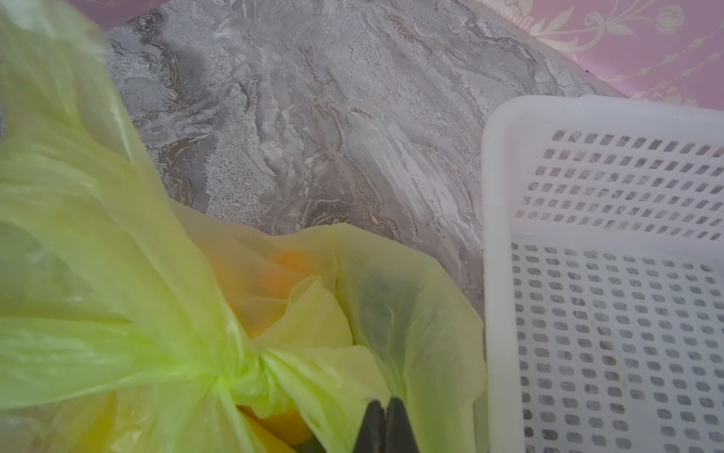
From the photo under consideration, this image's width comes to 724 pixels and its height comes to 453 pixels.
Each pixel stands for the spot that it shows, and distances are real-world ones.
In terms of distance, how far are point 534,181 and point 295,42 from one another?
0.298m

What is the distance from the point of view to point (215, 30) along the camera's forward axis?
0.394 m

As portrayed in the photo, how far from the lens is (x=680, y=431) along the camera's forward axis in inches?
8.31

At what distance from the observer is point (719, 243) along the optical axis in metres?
0.254

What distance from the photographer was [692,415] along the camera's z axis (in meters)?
0.215

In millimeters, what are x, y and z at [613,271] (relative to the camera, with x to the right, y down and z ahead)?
(202, 34, 258)

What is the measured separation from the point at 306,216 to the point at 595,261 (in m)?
0.240

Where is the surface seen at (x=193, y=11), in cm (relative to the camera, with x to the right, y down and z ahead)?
(-19.4, -23.5, 40.9)

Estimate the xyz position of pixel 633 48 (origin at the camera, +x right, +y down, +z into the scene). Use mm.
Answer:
(286, -175, 335)

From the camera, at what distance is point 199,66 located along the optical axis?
1.217 feet

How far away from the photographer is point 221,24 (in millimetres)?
398

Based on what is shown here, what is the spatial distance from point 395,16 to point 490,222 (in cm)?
33.1

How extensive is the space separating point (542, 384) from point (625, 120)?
0.172 meters

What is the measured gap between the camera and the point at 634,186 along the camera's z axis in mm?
230

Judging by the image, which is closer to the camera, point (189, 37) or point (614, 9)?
point (614, 9)

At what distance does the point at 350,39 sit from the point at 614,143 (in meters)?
0.291

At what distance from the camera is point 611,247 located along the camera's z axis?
0.265 meters

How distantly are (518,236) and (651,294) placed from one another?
0.108m

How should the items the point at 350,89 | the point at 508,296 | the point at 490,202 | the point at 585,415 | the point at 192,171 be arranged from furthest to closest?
the point at 350,89, the point at 192,171, the point at 585,415, the point at 490,202, the point at 508,296

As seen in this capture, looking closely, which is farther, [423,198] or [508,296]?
[423,198]

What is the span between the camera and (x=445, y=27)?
39.3 cm

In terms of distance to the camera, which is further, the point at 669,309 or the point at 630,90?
the point at 630,90

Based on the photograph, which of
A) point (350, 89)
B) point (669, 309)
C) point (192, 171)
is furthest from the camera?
point (350, 89)
